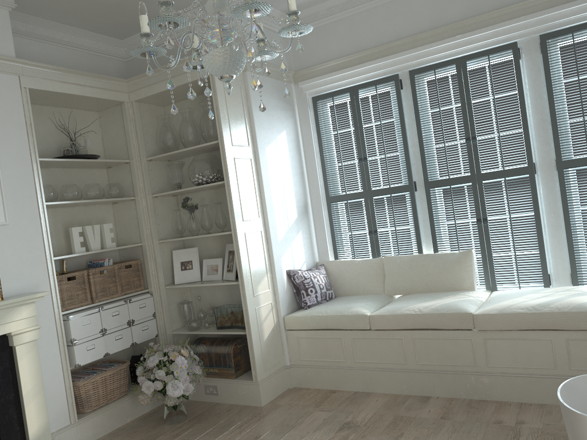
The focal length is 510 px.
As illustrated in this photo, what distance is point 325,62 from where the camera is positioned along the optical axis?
4715 mm

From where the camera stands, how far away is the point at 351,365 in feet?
13.3

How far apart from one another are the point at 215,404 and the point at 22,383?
4.98 feet

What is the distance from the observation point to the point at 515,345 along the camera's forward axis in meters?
3.40

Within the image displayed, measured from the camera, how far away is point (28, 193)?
3567 mm

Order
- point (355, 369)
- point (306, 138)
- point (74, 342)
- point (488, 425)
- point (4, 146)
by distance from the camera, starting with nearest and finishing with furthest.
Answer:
point (488, 425), point (4, 146), point (74, 342), point (355, 369), point (306, 138)

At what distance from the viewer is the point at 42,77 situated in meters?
3.75

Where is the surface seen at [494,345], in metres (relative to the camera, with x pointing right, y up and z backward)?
(1.37, -0.85, -3.47)

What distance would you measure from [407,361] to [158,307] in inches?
85.2

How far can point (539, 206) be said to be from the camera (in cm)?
393

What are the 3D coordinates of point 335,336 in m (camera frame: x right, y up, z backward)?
(0.33, -0.93, -4.09)

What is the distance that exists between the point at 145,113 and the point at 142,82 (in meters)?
0.30

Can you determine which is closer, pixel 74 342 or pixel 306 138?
pixel 74 342

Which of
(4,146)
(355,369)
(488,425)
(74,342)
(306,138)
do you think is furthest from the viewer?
(306,138)

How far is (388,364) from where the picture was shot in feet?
12.7

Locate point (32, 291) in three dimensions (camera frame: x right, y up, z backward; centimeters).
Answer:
(-180, -50, -351)

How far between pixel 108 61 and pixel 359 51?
92.6 inches

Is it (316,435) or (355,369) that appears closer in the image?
(316,435)

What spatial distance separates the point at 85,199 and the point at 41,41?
1.37 meters

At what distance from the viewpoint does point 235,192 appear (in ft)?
13.1

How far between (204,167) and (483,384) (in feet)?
8.76

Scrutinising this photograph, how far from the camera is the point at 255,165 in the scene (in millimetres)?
4292

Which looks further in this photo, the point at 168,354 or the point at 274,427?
the point at 168,354
